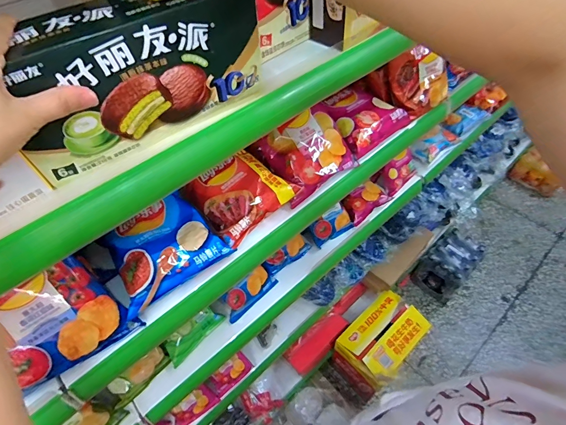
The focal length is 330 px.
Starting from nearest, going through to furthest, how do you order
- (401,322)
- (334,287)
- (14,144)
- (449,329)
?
(14,144) < (334,287) < (401,322) < (449,329)

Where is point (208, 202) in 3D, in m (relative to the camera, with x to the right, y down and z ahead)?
(-0.123, -0.016, 0.540)

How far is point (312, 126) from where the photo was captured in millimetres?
591

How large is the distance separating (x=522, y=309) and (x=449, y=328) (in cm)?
39.9

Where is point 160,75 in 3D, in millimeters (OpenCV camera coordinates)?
(-107, -119, 287)

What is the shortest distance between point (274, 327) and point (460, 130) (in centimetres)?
87.1

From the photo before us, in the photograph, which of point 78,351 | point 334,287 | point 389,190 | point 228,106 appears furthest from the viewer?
point 334,287

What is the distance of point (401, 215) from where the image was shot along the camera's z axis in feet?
3.572

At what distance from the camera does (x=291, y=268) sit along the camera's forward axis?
0.806 meters

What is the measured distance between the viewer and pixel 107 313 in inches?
16.82

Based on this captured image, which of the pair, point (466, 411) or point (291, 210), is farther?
point (291, 210)

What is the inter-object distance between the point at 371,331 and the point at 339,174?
0.765m

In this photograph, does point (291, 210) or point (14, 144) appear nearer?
point (14, 144)

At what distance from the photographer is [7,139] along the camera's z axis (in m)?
0.213

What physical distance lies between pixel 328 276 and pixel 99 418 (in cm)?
68.5

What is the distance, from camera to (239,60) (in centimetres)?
32.5

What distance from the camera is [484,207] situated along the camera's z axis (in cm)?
203.9

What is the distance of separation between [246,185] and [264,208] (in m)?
0.050

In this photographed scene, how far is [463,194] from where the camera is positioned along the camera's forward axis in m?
1.236

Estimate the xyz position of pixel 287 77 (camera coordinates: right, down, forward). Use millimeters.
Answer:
(7, -203, 494)

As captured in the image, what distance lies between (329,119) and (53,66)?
0.456 meters

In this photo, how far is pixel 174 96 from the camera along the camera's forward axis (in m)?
0.307

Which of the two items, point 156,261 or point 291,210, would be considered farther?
point 291,210
